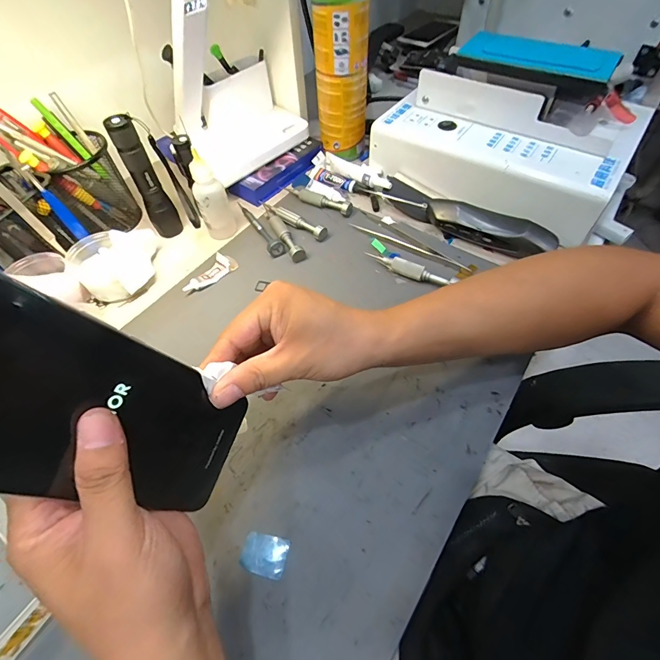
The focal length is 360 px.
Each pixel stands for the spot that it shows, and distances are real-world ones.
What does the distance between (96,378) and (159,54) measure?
41.8 centimetres

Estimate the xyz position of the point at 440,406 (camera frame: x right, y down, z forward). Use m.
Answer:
(0.094, 0.065, 0.310)

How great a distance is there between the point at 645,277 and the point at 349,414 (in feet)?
0.782

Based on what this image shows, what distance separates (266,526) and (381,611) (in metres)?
0.092

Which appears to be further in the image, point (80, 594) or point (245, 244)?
point (245, 244)

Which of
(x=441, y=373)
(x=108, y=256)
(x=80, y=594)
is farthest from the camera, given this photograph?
(x=108, y=256)

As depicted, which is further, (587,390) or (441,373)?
(587,390)

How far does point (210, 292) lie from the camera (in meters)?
0.398

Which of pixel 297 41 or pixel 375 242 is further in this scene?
pixel 297 41

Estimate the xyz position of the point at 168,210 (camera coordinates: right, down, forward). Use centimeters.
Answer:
(-19.7, -14.6, 44.4)

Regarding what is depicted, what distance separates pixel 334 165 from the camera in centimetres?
50.3

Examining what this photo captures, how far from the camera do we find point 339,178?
0.492m

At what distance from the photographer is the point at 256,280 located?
407 millimetres

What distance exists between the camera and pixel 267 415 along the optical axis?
0.312 m

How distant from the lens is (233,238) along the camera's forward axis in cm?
44.8

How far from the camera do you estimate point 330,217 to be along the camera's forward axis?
46.3 cm

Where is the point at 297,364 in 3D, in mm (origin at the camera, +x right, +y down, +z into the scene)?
(-20, 21, 221)

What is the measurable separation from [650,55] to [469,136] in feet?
1.324

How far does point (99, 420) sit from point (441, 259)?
35.1cm

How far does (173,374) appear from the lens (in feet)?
0.627

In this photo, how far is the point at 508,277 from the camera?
0.262 metres

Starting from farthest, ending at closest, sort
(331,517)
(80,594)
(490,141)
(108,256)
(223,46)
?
(223,46)
(490,141)
(108,256)
(331,517)
(80,594)

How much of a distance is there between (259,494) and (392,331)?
0.160 metres
